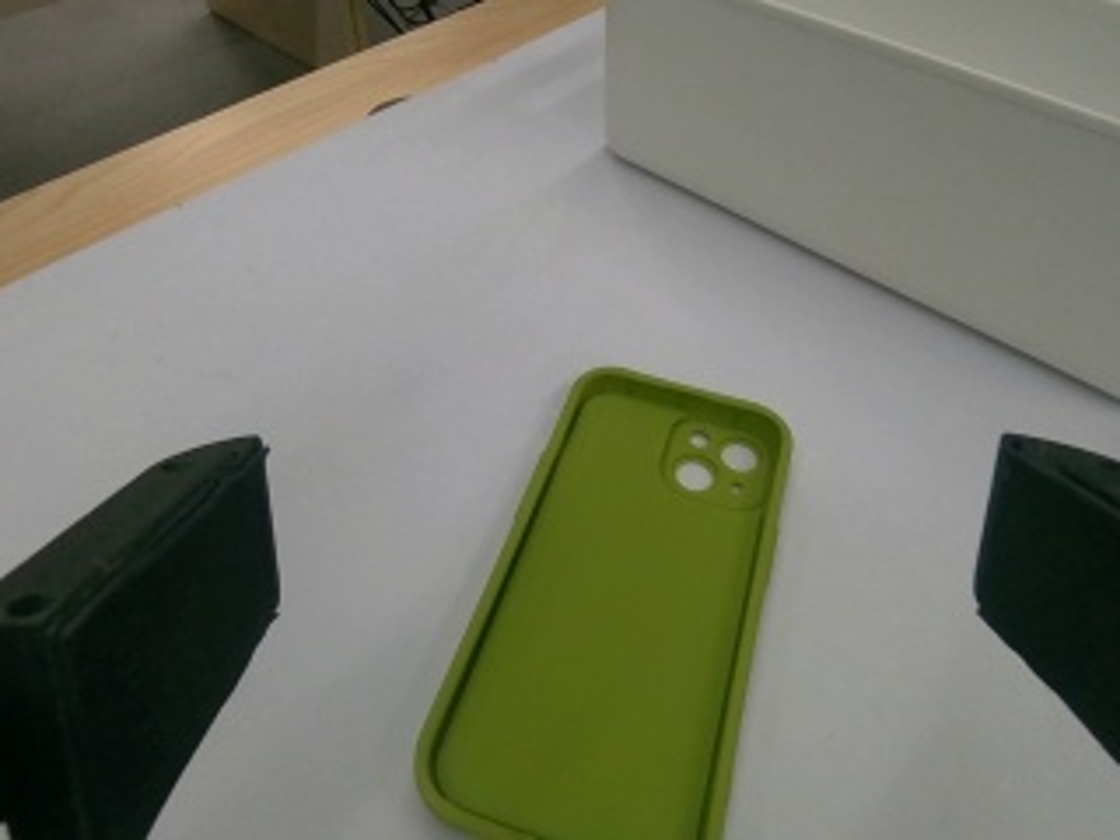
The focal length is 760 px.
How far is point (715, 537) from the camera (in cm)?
23.8
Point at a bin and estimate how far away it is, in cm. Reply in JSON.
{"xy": [939, 194], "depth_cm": 27.0}
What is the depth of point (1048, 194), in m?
0.246
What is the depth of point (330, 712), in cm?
20.3
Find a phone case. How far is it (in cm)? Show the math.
Pixel: (617, 614)
Edge pixels: (489, 591), (754, 641)
Size in pixels = √((754 − 489)² + (641 − 591)²) = 270 px
Actual size ≈ 7.6 cm
Distance = focal length × actual size / size in pixels = 760 × 7.6 / 270 = 21.4 cm
